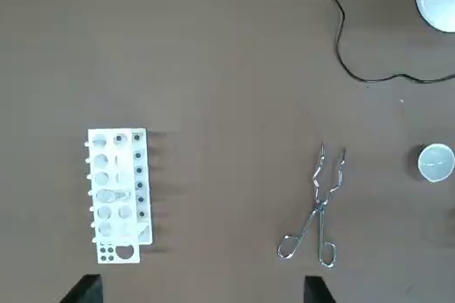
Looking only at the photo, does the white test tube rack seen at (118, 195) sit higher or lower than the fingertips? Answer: Higher.
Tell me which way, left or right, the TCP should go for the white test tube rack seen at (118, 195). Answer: Left.
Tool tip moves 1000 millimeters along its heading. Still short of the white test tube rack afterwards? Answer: No.
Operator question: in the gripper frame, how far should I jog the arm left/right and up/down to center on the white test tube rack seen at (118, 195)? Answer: Left 171 millimeters / down 43 millimeters.
